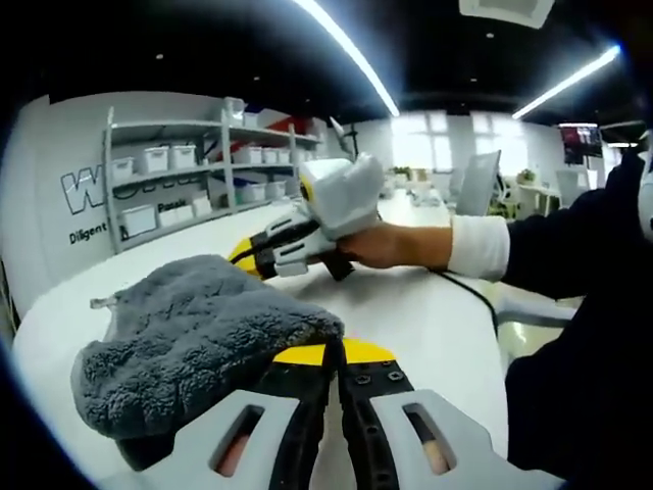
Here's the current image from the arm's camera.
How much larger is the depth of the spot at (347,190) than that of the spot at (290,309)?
82 mm
